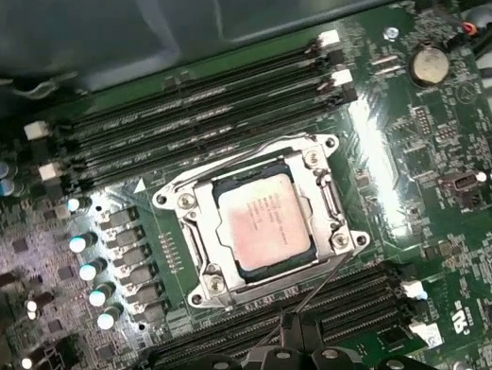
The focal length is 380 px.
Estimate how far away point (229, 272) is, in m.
0.196
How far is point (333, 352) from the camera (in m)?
0.110
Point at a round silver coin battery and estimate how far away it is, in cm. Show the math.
Location: (429, 63)
Opposite edges: (408, 65), (449, 65)
Apparent size = 449 - 408 = 41 px
Physical size ≈ 2.3 cm
Distance from the camera = focal length · physical size / apparent size = 380 · 2.3 / 41 = 21.3 cm
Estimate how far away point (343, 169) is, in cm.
20.7
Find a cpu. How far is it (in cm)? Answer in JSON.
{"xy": [259, 224], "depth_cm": 19.5}
